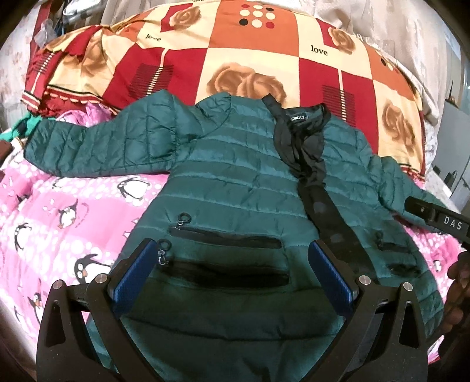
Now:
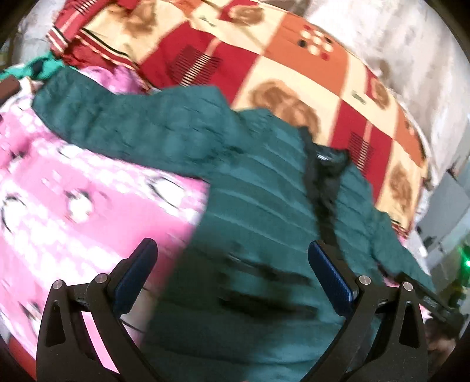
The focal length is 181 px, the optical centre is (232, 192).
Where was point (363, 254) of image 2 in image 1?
[371, 206]
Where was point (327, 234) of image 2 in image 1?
[313, 191]
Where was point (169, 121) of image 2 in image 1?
[130, 132]
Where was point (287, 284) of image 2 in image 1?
[246, 247]
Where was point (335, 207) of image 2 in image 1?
[323, 163]
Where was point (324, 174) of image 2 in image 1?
[303, 135]
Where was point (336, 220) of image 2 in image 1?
[326, 176]
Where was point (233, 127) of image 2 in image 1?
[184, 117]
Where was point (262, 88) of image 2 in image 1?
[217, 76]
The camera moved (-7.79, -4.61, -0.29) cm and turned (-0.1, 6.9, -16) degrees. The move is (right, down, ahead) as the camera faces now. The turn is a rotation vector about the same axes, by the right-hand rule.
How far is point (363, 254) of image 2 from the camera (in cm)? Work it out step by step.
Match in image 1: (371, 206)
Lens distortion: too large to triangulate
Depth ~ 32.8 cm
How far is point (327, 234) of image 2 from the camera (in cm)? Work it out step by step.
Match in image 1: (313, 191)
Lens distortion: too large to triangulate
Depth ~ 28.2 cm
